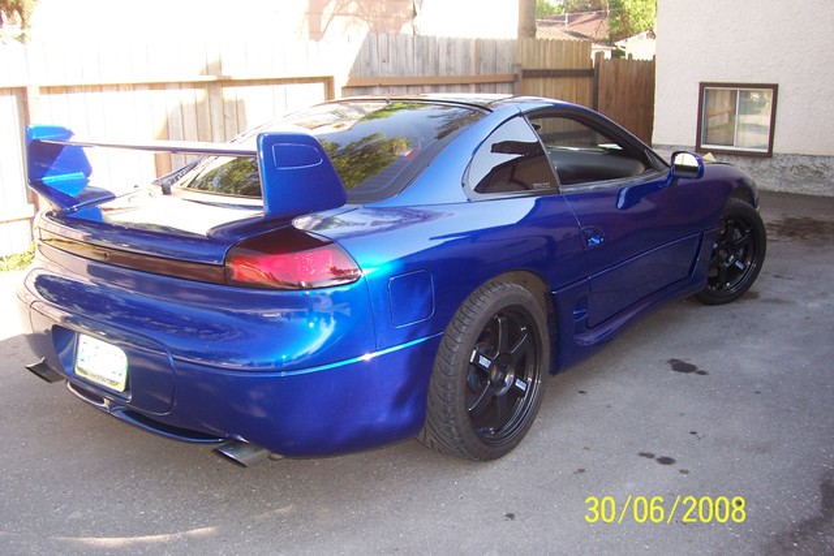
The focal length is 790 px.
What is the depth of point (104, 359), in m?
2.591
